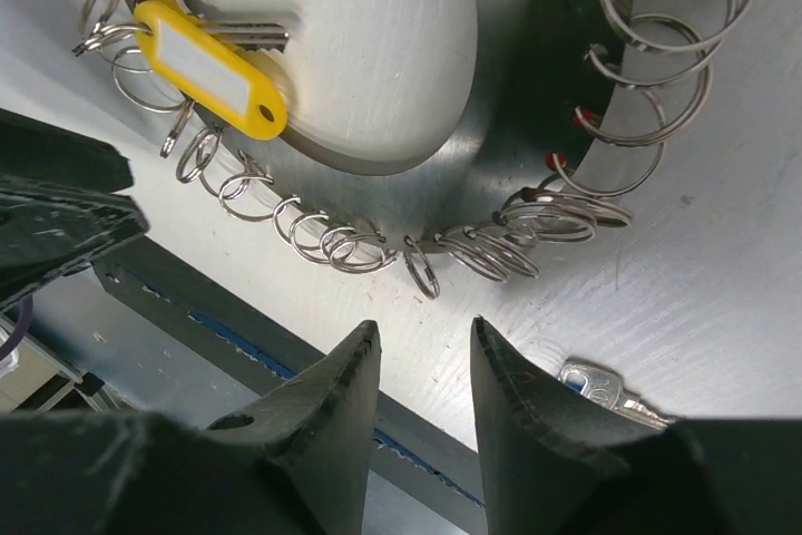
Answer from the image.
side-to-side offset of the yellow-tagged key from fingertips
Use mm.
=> Left 66 mm
